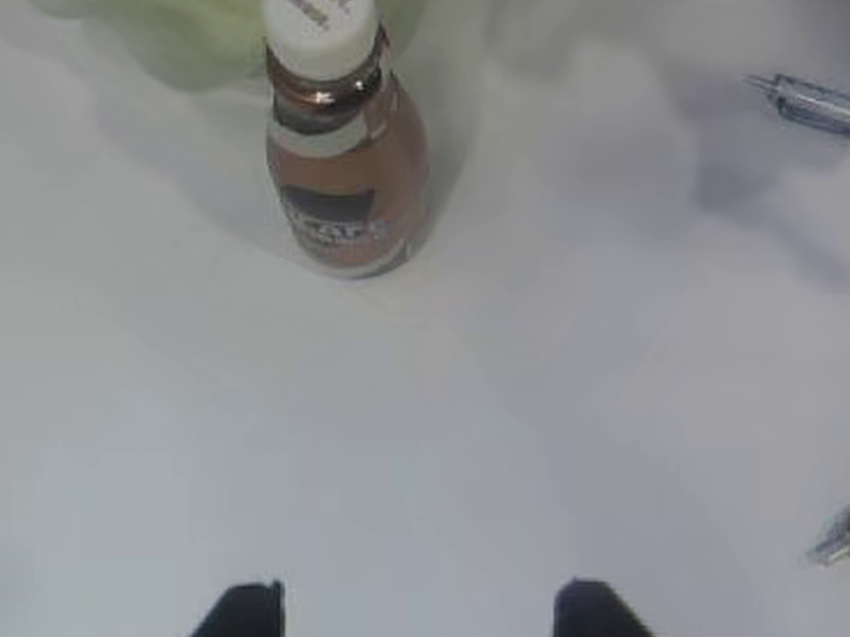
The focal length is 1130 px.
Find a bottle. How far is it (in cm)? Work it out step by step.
Location: (343, 141)
Opposite edges: (267, 140), (403, 92)
Size in pixels = sqrt((403 - 267)^2 + (140 - 92)^2) = 144 px
Real size: about 4.8 cm
Distance from the camera = focal length * real size / size in pixels = 1130 * 4.8 / 144 = 37.7 cm
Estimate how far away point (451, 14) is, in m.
0.492
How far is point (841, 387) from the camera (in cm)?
44.2
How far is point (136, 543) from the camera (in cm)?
44.3
